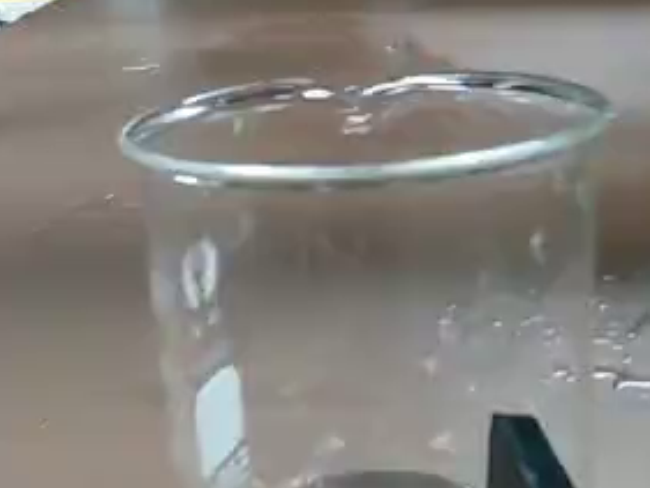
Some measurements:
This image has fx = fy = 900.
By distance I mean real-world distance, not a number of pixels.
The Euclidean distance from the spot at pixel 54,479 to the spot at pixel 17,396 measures 0.050 metres.
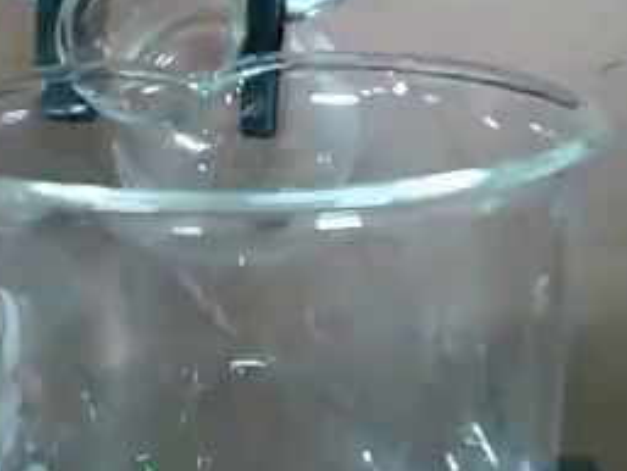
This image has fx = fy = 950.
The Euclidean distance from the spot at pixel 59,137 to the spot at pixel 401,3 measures 0.197 metres.
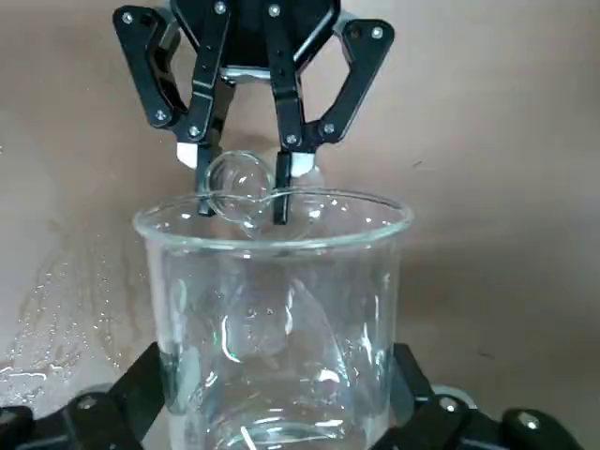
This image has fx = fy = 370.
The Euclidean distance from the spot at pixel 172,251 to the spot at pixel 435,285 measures 0.279 metres.
